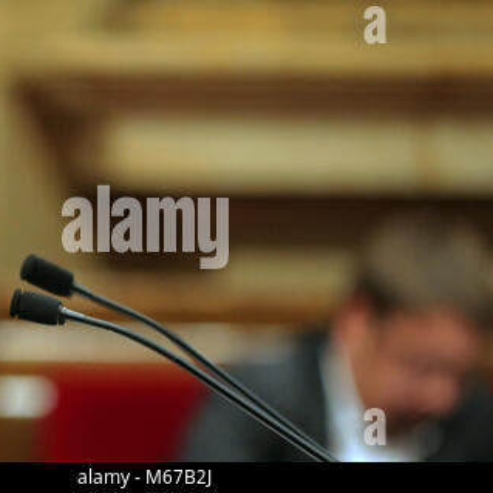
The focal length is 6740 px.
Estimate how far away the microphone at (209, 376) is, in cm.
434.0
